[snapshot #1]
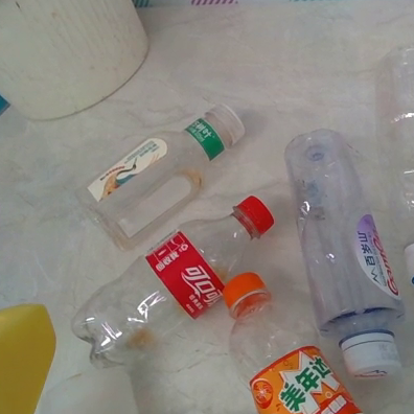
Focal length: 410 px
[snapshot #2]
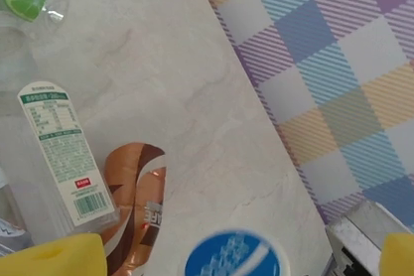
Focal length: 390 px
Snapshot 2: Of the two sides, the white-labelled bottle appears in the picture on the left.
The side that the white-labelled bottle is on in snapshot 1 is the right.
